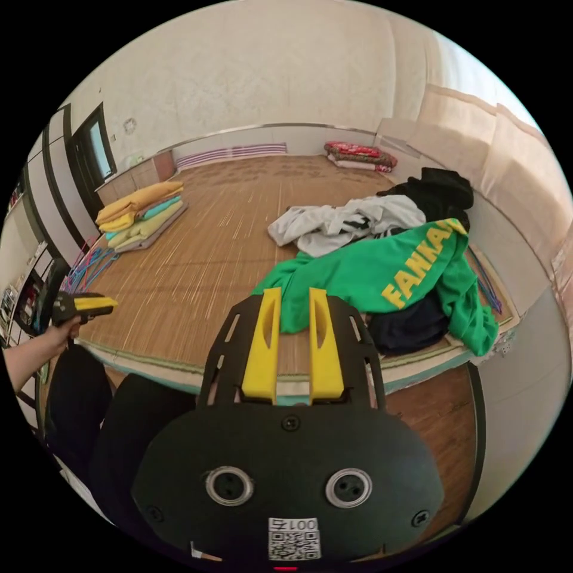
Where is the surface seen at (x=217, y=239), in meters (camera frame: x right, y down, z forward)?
(-0.214, -0.157, 0.467)

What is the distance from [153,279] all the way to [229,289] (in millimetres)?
238

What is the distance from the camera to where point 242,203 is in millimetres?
625

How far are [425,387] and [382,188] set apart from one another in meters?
1.129

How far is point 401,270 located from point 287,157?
5.147 ft

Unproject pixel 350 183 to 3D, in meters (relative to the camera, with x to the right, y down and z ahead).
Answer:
(0.346, -0.603, 0.792)

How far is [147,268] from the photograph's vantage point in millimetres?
394

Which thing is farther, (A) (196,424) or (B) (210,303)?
(B) (210,303)

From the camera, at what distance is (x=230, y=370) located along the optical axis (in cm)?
6.5

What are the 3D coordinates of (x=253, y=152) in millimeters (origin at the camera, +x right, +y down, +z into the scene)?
(-340, -1371, 1310)

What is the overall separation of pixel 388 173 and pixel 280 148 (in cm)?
104.0

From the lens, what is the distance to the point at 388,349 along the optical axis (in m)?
0.254

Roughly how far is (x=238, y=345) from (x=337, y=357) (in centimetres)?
4.7

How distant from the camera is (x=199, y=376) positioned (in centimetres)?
23.2

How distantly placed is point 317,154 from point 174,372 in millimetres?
1923

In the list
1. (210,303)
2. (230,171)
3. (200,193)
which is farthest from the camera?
(230,171)

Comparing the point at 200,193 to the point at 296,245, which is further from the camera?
the point at 200,193

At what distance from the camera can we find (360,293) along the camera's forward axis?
0.875 ft

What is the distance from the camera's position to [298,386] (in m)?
0.239

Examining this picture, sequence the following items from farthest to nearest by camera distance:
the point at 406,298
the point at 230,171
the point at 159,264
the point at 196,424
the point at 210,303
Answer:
the point at 230,171
the point at 159,264
the point at 210,303
the point at 406,298
the point at 196,424

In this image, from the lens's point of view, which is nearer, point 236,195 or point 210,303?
point 210,303

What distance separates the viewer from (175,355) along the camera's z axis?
0.247 m

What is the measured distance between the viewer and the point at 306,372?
0.249m
